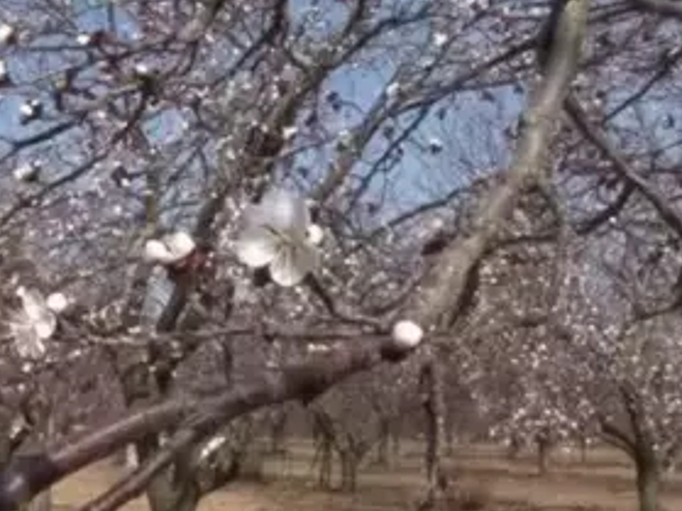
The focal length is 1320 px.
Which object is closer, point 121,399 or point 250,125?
point 250,125

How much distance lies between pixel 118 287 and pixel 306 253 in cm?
454

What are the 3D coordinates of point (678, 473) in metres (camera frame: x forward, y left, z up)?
(33.25, -8.28, -5.37)

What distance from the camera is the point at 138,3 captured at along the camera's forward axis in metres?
4.95

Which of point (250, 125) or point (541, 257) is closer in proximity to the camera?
point (541, 257)

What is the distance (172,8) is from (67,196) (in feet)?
3.52

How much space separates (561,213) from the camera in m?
2.31

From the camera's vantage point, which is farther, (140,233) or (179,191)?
(179,191)

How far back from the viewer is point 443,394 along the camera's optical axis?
1531 millimetres

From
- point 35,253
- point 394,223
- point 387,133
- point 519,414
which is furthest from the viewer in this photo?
point 519,414

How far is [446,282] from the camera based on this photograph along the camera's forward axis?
150cm

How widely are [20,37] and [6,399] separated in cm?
525

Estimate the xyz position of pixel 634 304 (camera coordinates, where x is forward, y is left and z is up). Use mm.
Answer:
(4453, -965, -162)

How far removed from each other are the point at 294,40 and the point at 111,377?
84.5 inches

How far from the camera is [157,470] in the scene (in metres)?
1.24

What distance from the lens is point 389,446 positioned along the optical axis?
3470cm

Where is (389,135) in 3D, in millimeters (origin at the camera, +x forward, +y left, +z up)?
(5039, -183, 453)

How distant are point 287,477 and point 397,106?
25.0m

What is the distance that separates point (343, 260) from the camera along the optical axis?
3.28m

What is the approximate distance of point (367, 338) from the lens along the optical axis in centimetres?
135

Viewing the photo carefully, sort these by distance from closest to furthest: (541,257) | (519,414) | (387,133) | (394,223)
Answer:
(541,257), (394,223), (387,133), (519,414)

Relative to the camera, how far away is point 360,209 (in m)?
5.66

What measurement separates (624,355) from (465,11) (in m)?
8.37
